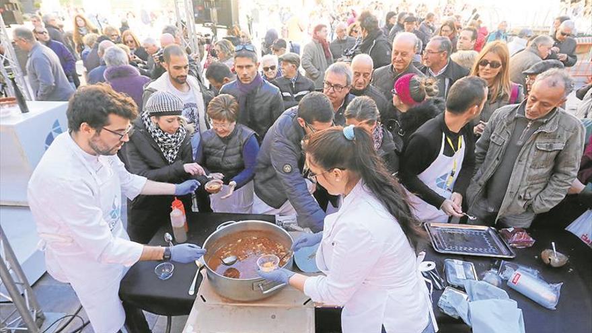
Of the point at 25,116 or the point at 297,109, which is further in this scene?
the point at 25,116

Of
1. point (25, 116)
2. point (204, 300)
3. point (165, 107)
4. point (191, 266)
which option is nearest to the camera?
point (204, 300)

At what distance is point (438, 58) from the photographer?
3.79 m

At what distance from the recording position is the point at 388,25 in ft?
27.1

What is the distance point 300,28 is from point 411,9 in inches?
267

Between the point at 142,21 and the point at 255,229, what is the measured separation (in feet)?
55.0

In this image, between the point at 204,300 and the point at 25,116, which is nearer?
the point at 204,300

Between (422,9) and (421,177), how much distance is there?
1364 cm

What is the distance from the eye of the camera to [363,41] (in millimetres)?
5117

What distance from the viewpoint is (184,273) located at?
6.54 feet

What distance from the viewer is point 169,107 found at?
248 cm

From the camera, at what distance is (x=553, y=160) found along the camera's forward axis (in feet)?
7.99

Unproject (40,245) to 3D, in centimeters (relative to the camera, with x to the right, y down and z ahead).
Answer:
(-151, 47, 198)

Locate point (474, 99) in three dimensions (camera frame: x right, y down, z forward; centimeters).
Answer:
(121, -45, 228)

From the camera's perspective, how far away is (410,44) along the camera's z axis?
12.2ft

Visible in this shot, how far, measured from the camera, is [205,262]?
188 cm

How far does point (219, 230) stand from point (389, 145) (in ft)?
5.17

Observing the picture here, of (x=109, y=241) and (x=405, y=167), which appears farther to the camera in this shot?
(x=405, y=167)

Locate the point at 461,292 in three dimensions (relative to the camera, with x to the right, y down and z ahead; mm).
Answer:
(903, 689, 1829)

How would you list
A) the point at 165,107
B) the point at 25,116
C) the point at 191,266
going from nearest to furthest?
1. the point at 191,266
2. the point at 165,107
3. the point at 25,116

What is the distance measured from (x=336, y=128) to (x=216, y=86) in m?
3.10

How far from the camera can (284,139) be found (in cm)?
236

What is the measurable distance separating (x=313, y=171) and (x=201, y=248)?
0.89m
